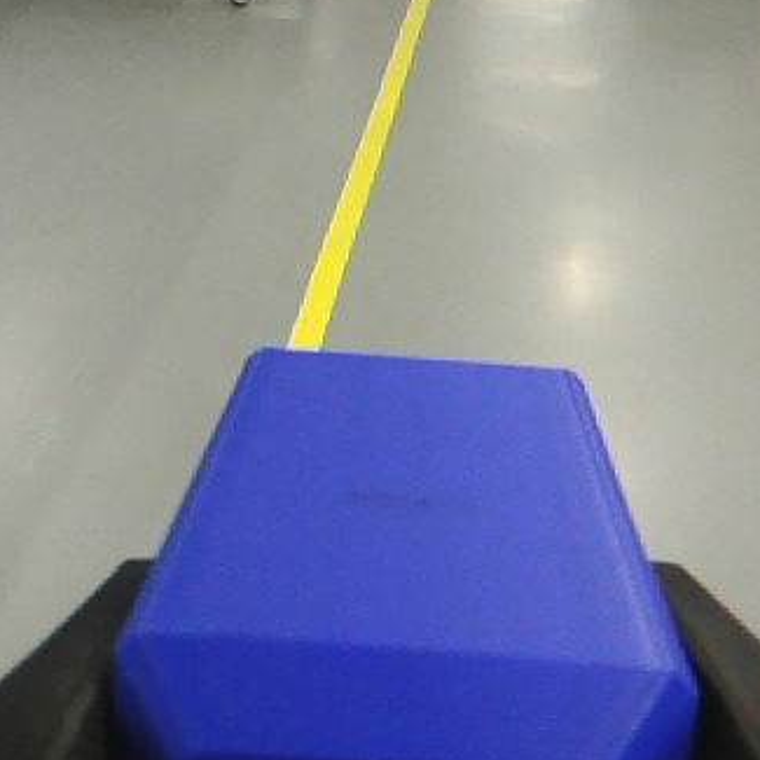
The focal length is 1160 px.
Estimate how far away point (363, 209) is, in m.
2.361
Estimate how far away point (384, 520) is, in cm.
12.2
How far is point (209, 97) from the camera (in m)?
2.791
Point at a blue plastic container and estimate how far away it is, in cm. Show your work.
Position in the image: (403, 606)
Edges: (115, 652), (686, 652)
Apparent span = 686 − 115 = 571 px
Real span ≈ 4.7 cm
Distance from the camera = focal length × real span / apparent span = 1160 × 4.7 / 571 = 9.5 cm
